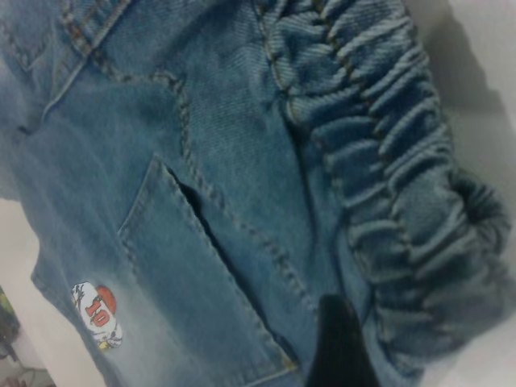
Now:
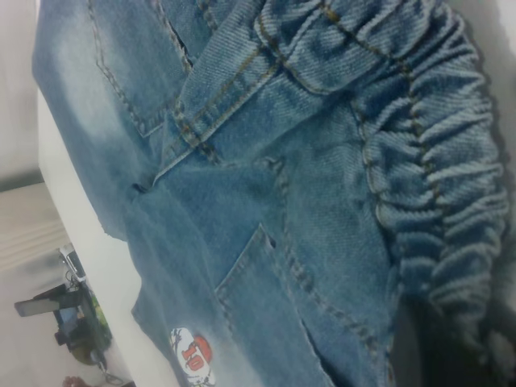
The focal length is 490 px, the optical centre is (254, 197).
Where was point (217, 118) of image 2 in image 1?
[109, 14]
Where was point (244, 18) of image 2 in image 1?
out of view
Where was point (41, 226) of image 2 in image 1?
out of view
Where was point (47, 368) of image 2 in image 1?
out of view
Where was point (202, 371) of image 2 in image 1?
[108, 325]
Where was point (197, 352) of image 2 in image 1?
[101, 307]
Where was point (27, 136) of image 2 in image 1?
out of view
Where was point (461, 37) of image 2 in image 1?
out of view
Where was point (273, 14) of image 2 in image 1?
out of view
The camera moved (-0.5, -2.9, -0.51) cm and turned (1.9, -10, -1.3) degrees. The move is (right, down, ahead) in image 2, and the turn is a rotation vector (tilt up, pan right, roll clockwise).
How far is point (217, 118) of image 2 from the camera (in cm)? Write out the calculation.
Same point in image 1: (109, 14)
Lens distortion: small
Corrected for the turn = (109, 14) rotated by (-1.9, 10, 1.3) degrees = (203, 36)
Parallax in y = 36 - 118 = -82 px
Pixels from centre = 36 - 197 = -161 px
Depth = (focal length · move down - pixels from centre · move ahead) / parallax = (490 · (-2.9) - (-161) · (-0.51)) / (-82) = (-1421 - 82.11) / (-82) = -1503.11 / (-82) = 18.3 cm
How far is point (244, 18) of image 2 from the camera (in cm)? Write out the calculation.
Same point in image 1: out of view, so can't triangulate
Depth ≈ 15.5 cm
